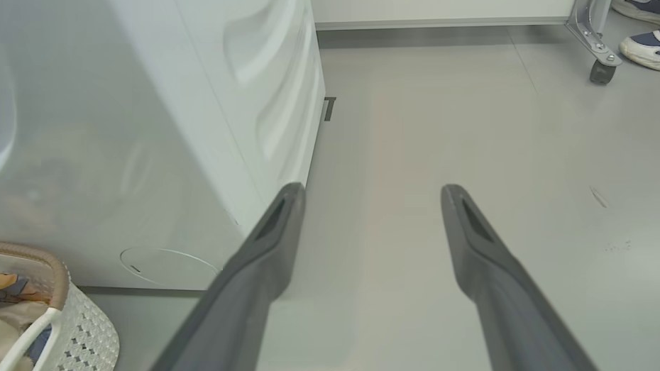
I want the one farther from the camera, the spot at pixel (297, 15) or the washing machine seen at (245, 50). The spot at pixel (297, 15) is more distant.
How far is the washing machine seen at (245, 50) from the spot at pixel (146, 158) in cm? The distance is about 13.7 cm.
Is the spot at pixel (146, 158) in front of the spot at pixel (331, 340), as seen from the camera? Yes
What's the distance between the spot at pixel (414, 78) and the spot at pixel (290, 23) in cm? Roughly 39.2 cm.
